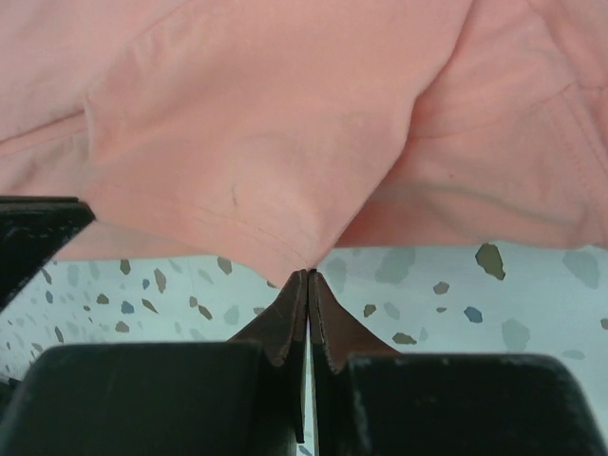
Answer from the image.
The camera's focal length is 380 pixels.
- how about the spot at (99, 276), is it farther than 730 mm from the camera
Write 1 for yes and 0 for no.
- 0
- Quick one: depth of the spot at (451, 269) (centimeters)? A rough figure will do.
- ~19 cm.
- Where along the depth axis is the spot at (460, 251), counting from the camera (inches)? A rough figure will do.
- ~7 in.
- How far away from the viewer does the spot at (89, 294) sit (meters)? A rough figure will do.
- ~0.34 m.
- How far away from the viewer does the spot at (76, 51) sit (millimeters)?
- ~251 mm.
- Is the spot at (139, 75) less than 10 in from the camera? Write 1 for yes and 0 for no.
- 1
